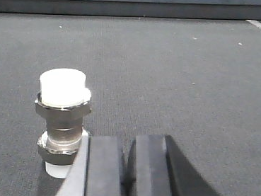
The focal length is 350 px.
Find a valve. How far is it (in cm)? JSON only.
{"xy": [63, 119], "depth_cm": 30.7}
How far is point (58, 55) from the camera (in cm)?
61.7
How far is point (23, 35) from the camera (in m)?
0.716
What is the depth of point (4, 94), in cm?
47.1
